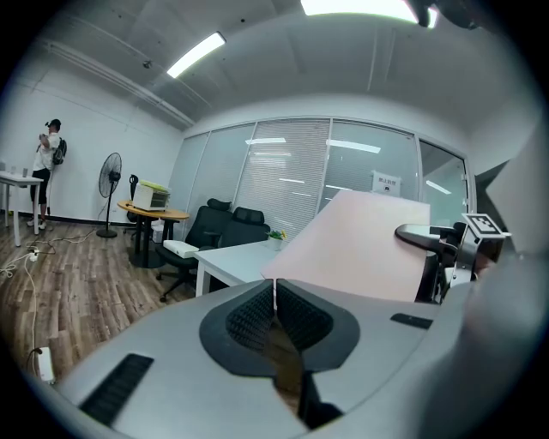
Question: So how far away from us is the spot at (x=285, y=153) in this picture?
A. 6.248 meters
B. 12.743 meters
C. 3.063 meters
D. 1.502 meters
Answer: D. 1.502 meters

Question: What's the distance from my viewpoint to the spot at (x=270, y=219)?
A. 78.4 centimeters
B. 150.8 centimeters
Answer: B. 150.8 centimeters

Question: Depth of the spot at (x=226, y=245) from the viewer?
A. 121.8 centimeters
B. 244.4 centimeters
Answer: A. 121.8 centimeters

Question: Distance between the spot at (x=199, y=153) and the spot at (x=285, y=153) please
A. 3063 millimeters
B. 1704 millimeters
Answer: B. 1704 millimeters

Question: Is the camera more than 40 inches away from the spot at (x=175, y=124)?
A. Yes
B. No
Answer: A. Yes

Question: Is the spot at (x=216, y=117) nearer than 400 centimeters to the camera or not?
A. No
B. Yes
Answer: B. Yes

